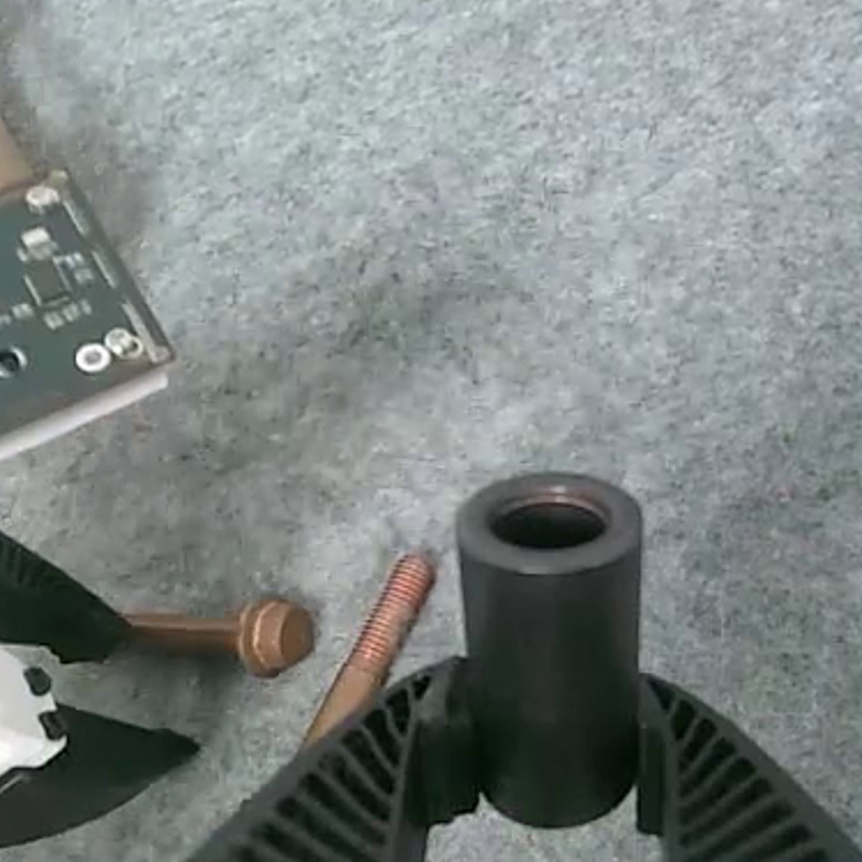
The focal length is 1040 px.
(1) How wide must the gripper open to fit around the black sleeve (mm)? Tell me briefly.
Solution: Roughly 20 millimetres.
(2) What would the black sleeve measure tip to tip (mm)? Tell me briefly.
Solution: That's around 43 millimetres.
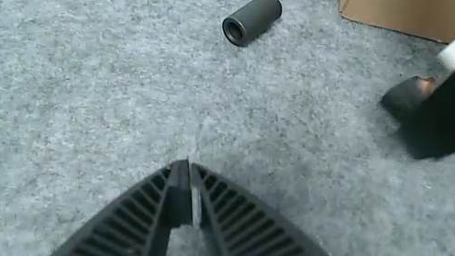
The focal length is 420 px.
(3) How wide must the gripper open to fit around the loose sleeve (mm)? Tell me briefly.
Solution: Roughly 15 millimetres.
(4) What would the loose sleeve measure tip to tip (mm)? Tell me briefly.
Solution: That's around 32 millimetres.
